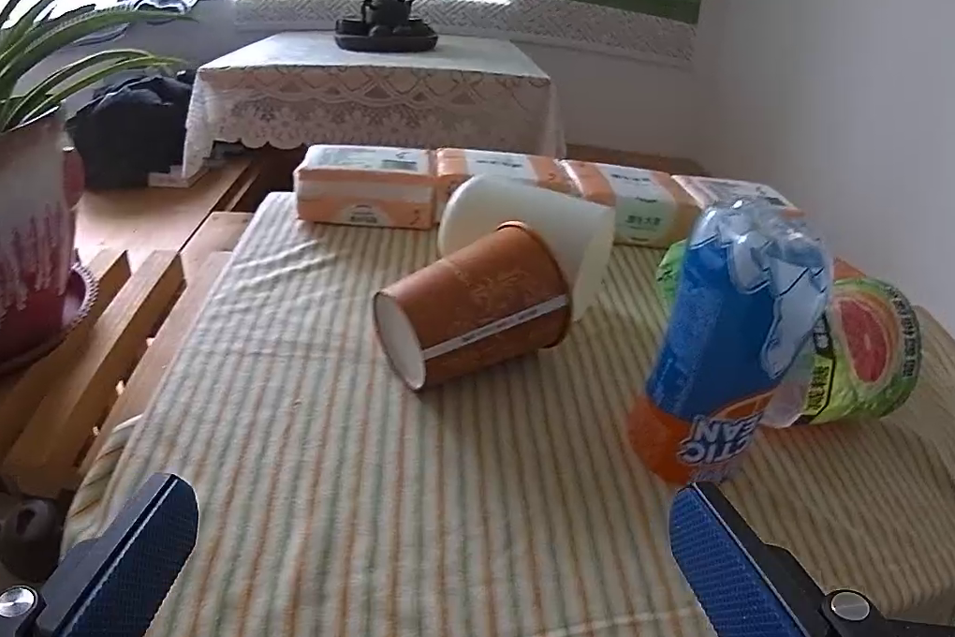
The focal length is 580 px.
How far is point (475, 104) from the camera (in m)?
1.074
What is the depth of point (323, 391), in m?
0.293
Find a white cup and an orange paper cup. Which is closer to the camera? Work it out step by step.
White cup: pixel (574, 227), depth ≈ 32.9 cm
Orange paper cup: pixel (491, 303), depth ≈ 28.0 cm
Depths: 28.0 < 32.9
Answer: orange paper cup
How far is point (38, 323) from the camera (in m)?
0.307
